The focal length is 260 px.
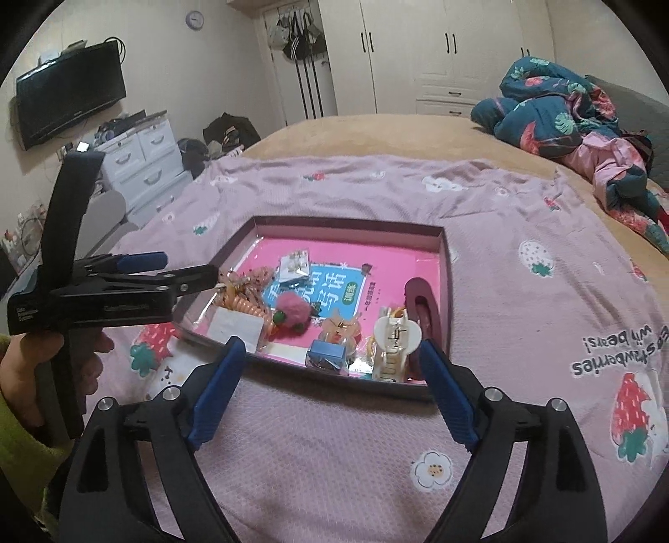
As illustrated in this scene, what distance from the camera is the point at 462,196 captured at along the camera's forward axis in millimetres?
434

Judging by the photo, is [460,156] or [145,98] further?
[145,98]

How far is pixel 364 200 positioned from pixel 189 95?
2.205 meters

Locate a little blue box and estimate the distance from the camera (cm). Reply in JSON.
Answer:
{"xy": [328, 355], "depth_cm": 20.2}

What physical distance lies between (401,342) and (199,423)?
165 millimetres

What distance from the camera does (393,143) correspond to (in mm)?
800

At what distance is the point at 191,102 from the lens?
5.249 feet

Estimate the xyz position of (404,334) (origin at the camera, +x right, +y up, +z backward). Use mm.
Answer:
(59, -49, -200)

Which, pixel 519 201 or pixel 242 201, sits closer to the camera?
pixel 519 201

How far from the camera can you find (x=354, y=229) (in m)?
0.370

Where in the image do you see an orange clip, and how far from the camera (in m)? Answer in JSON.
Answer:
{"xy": [341, 328], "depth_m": 0.238}

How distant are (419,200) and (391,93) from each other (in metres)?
2.279

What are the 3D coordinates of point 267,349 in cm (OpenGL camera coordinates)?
(-6.9, -8.1, -26.1)

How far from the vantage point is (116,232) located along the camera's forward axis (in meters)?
0.916

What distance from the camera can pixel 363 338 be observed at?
0.854 ft

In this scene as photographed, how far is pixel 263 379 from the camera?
0.232 metres

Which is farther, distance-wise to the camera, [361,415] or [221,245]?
[221,245]

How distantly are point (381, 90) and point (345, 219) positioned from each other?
2.397m

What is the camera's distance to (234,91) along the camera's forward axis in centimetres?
206.7
